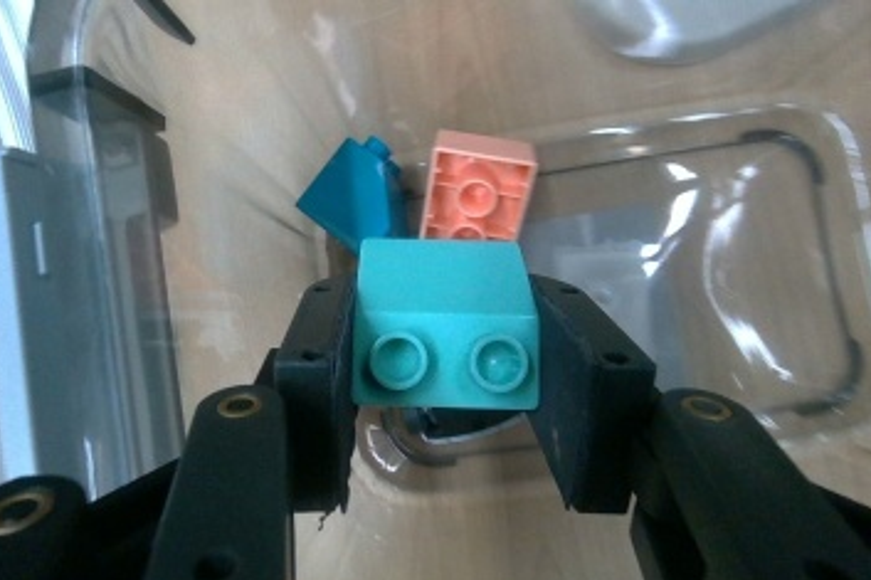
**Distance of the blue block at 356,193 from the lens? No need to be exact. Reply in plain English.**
About 169 millimeters from the camera.

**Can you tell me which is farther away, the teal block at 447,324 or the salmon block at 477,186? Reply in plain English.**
The salmon block is more distant.

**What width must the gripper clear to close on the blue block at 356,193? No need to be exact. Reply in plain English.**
33 millimeters

